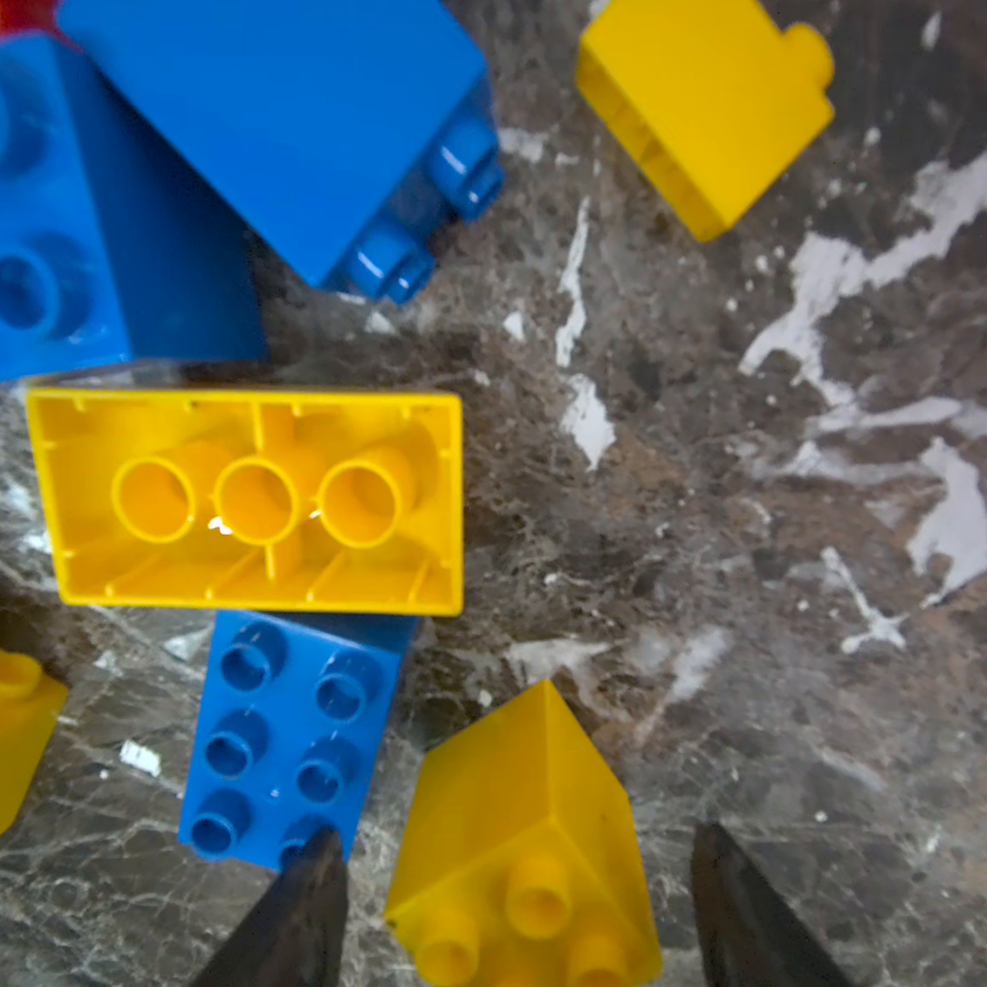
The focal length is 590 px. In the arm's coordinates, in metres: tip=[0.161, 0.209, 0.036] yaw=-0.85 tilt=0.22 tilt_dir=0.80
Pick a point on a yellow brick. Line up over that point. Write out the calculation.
Yellow brick: pixel (522, 797)
Where the gripper would land: (517, 860)
Offset right in the image: about 0.000 m
Offset up in the image: about 0.012 m
Image right, in the arm's axes = (cos(yaw), sin(yaw)) = (cos(-0.85), sin(-0.85)) = (0.660, -0.751)
Image up, in the arm's axes = (-sin(yaw), cos(yaw)) = (0.751, 0.660)
Move = offset right * image right + offset up * image up = 0.000 * (0.660, -0.751) + 0.012 * (0.751, 0.660) = (0.009, 0.008) m
Target = tip + move = (0.161, 0.209) + (0.009, 0.008) = (0.170, 0.217) m
Length of the move = sqrt(0.009^2 + 0.008^2) = 0.012 m
Lined up before moving (within 0.02 m)? 0.012 < 0.02, so yes
